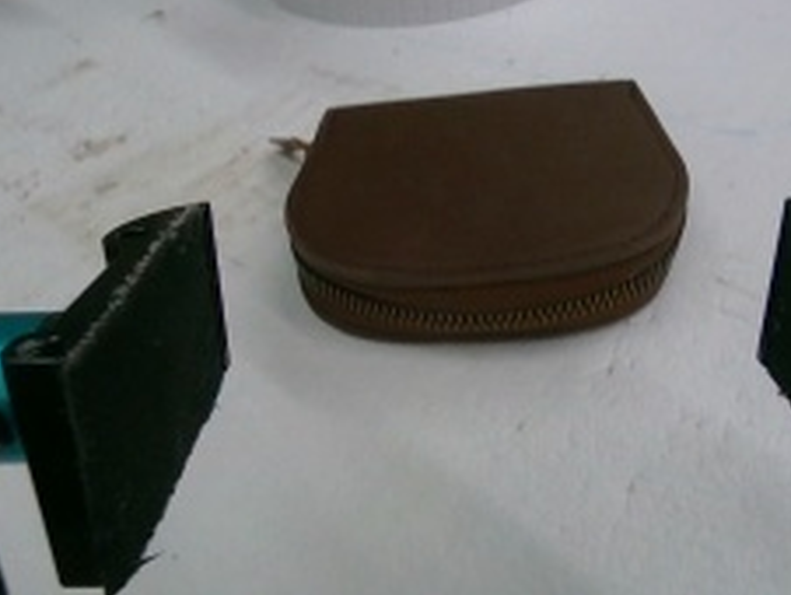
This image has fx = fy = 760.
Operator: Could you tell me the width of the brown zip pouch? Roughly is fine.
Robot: 100 millimeters
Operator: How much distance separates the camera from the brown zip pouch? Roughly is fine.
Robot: 192 millimeters
